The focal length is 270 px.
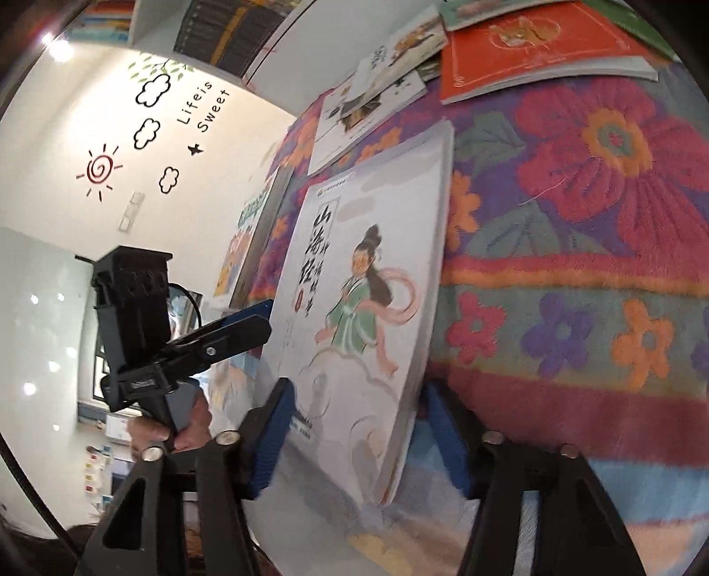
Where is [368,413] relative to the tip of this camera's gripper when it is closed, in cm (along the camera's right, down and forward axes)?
(0.4, 1.3, 0.1)

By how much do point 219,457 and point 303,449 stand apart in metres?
0.11

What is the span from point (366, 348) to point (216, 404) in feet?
1.00

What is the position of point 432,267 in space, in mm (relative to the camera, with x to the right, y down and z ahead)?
(35, -22, 125)

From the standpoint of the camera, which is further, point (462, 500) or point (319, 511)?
point (319, 511)

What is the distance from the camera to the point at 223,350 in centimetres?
14.8

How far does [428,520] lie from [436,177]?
0.571 ft

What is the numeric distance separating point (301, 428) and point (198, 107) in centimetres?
208.4

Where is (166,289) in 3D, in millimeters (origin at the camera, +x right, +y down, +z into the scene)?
(-178, -23, 209)

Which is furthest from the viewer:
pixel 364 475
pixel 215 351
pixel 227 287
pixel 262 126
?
pixel 262 126

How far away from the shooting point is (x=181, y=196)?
128.5 cm

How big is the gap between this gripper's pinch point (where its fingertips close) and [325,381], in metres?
0.04

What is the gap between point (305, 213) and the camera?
25.0 cm

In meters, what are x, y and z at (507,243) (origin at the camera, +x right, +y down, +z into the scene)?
(0.063, -0.030, 0.100)

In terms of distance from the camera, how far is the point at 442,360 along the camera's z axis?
111 mm

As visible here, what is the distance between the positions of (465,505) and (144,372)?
0.18m

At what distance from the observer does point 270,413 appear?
0.09 meters

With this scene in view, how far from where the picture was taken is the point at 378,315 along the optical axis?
0.14 meters

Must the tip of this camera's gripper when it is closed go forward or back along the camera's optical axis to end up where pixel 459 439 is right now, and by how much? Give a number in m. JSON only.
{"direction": "back", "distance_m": 0.058}

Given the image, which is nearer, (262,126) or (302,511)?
(302,511)

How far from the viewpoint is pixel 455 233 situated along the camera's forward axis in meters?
0.12

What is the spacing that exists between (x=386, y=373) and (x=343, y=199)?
14.5 cm

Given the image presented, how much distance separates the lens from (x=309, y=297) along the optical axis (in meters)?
0.20

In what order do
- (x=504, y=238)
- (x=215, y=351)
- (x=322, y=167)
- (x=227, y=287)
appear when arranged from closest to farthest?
(x=504, y=238) < (x=215, y=351) < (x=322, y=167) < (x=227, y=287)

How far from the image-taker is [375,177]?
181mm

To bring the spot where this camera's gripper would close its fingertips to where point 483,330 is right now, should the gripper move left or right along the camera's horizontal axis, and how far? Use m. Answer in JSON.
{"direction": "right", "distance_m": 0.049}
